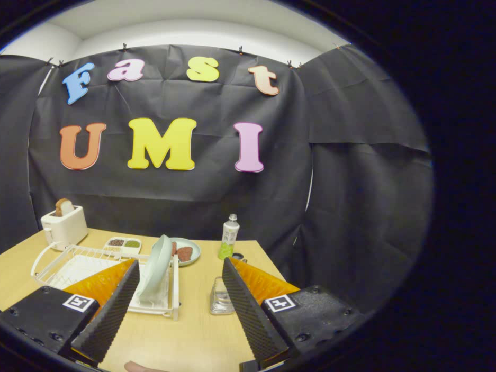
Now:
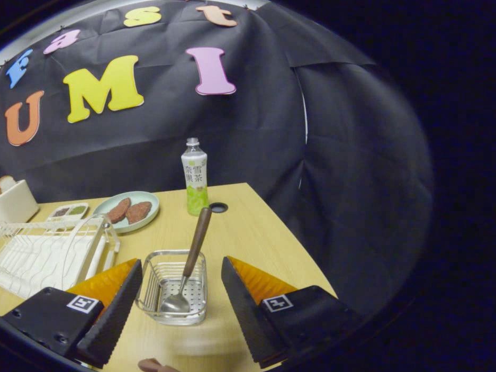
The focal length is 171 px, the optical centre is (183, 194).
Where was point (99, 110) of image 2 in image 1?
[157, 165]
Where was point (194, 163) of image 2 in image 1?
[231, 230]
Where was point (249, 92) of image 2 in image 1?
[271, 168]
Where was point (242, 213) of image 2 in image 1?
[252, 261]
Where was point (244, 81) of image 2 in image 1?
[270, 158]
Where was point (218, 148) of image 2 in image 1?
[240, 213]
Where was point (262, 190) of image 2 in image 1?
[265, 246]
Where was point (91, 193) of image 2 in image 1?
[132, 229]
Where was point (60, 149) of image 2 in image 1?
[114, 187]
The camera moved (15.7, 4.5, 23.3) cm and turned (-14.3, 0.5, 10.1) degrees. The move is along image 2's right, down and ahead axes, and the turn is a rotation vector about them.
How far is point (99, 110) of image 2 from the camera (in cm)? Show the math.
Same point in image 1: (157, 165)
Lens distortion: too large to triangulate
Depth ~ 54.2 cm
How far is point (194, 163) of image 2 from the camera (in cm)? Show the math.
Same point in image 1: (231, 230)
Lens distortion: too large to triangulate
Depth ~ 36.7 cm
